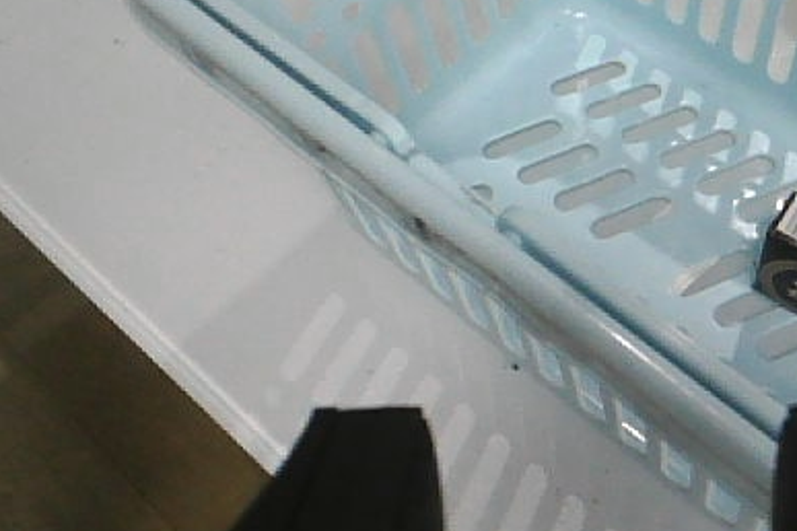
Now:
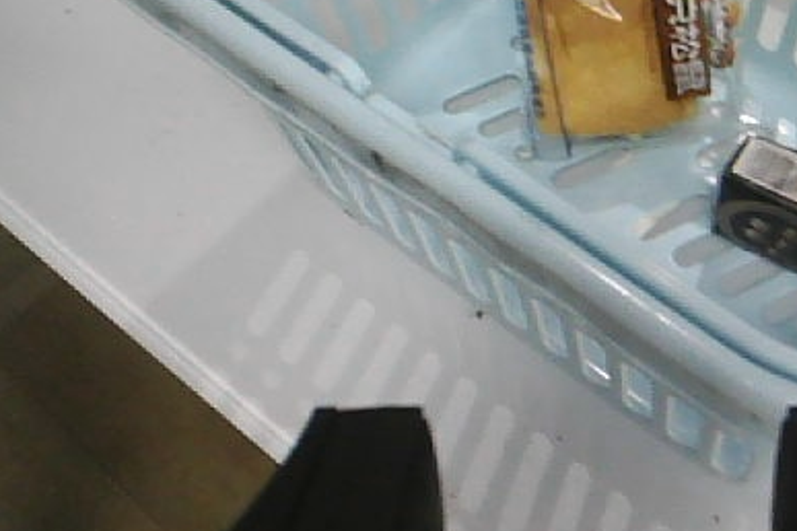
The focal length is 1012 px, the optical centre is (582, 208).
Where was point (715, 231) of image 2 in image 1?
[757, 289]
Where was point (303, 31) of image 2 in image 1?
[345, 92]
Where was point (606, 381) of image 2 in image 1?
[643, 446]
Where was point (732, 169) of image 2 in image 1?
[776, 227]
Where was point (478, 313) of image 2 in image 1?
[514, 366]
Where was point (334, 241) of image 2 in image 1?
[368, 285]
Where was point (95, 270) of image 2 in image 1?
[130, 307]
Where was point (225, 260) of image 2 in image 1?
[259, 301]
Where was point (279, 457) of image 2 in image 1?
hidden
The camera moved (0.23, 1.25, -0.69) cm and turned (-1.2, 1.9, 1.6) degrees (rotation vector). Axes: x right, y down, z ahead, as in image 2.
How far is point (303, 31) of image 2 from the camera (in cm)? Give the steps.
Match in image 1: (345, 92)
Lens distortion: small
Without the rotation = (345, 92) rotated by (1.2, -1.9, -1.6) degrees = (305, 77)
Parallax in y = 77 - 31 = 46 px
Pixels from centre = 77 - 208 = -131 px
Depth = (focal length * move down - pixels from centre * move ahead) / parallax = (1012 * 1.25 - (-131) * (-0.69)) / 46 = (1265 - 90.39) / 46 = 1174.61 / 46 = 25.5 cm
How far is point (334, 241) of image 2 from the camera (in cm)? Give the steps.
Match in image 1: (368, 285)
Lens distortion: small
Without the rotation = (368, 285) rotated by (1.2, -1.9, -1.6) degrees = (335, 271)
Parallax in y = 271 - 241 = 30 px
Pixels from centre = 271 - 208 = 63 px
Depth = (focal length * move down - pixels from centre * move ahead) / parallax = (1012 * 1.25 - 63 * (-0.69)) / 30 = (1265 - (-43.47)) / 30 = 1308.47 / 30 = 43.6 cm
